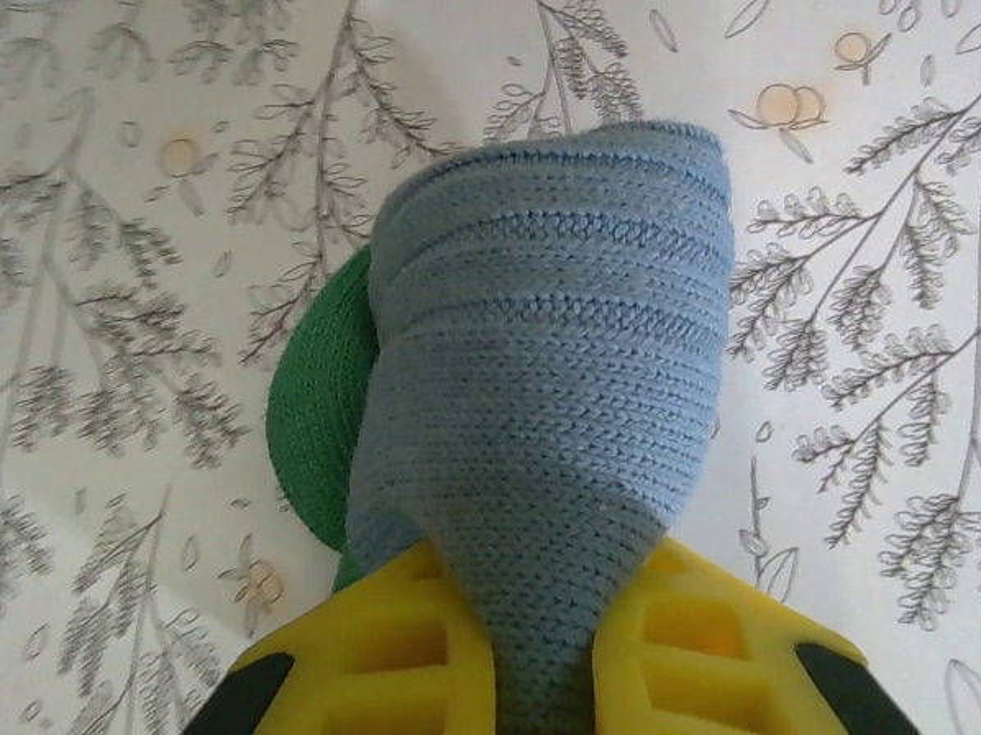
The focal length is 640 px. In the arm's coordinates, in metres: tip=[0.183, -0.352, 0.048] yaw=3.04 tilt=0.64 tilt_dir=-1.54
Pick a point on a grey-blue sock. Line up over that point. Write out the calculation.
Grey-blue sock: pixel (550, 374)
Spot straight below the gripper: (558, 545)
Offset right in the picture ~ 0.004 m
Offset up in the picture ~ 0.026 m
Picture right, in the arm's axes = (cos(yaw), sin(yaw)) = (cos(3.04), sin(3.04)) = (-0.995, 0.101)
Picture up, in the arm's axes = (-sin(yaw), cos(yaw)) = (-0.101, -0.995)
Move = offset right * picture right + offset up * picture up = 0.004 * (-0.995, 0.101) + 0.026 * (-0.101, -0.995) = (-0.007, -0.025) m
Goal = tip + move = (0.183, -0.352) + (-0.007, -0.025) = (0.176, -0.377) m
Length of the move = sqrt((-0.007)**2 + (-0.025)**2) = 0.026 m
Lined up to begin with (within 0.02 m)? 0.026 >= 0.02, so no
